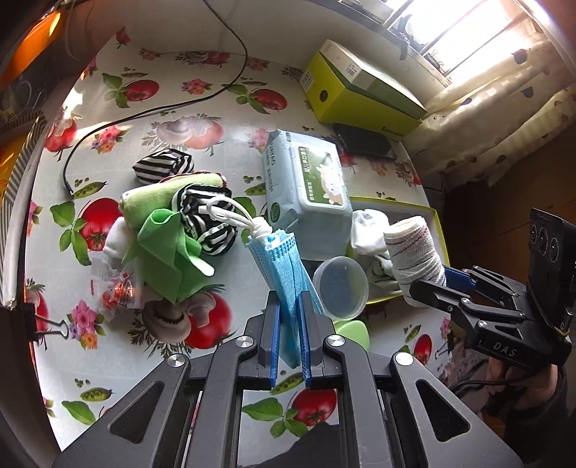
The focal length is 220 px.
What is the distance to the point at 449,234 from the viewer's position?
0.914 meters

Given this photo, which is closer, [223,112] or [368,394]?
[368,394]

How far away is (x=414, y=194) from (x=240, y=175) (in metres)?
0.402

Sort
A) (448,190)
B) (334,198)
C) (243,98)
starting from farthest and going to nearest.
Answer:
(448,190) > (243,98) > (334,198)

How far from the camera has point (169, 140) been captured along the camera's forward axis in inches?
10.15

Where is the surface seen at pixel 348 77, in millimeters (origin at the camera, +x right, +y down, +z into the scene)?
(105, -280, 291)

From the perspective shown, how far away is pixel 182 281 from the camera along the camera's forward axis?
0.211m

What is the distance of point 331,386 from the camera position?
67 mm

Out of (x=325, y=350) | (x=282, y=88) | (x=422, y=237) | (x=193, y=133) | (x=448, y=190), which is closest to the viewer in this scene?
(x=325, y=350)

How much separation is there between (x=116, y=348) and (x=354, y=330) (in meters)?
0.266

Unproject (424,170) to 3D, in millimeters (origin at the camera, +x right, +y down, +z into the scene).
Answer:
(419, -216, 553)

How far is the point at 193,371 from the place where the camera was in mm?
65

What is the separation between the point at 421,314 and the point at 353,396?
0.398 meters

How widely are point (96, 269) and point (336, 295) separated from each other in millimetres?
267

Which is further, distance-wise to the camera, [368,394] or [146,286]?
[146,286]

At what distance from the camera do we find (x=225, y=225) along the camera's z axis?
8.61 inches

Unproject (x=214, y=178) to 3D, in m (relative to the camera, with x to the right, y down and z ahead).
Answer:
(-0.076, -0.067, 0.219)

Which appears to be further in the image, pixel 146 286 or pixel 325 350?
pixel 146 286

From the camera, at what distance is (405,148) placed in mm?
518

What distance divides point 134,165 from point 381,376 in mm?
301

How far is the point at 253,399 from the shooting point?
211mm

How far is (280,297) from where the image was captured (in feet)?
0.360

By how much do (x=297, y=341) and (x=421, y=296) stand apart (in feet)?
0.356
